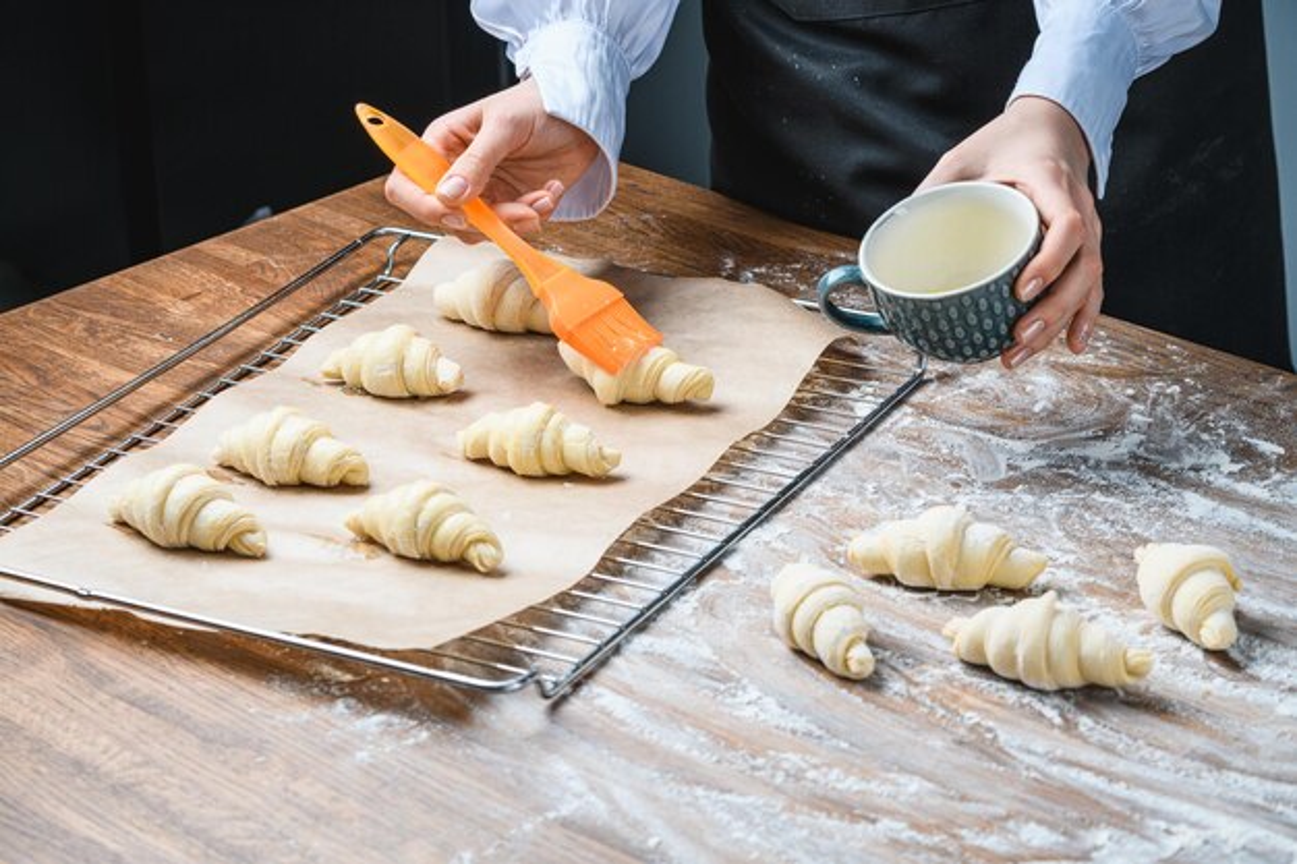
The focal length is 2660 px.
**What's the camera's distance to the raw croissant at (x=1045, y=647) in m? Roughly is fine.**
~1.2 m.

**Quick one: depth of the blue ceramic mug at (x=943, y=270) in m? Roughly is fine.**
~1.4 m.

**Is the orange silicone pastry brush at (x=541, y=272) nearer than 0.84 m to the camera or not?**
No.

